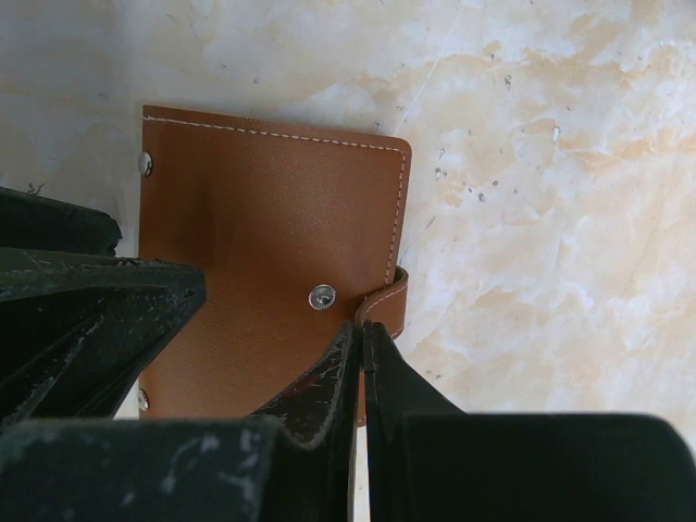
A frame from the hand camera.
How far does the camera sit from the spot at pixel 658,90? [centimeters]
Close to 19 cm.

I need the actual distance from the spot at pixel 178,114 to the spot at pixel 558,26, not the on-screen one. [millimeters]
I get 136 mm.

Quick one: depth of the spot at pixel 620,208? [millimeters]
The camera is 199 mm from the spot at pixel 620,208.

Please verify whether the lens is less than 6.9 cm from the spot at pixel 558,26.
No.

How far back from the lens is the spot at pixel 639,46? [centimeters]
Depth: 18 cm.

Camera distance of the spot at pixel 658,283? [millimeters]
Close to 219 mm.

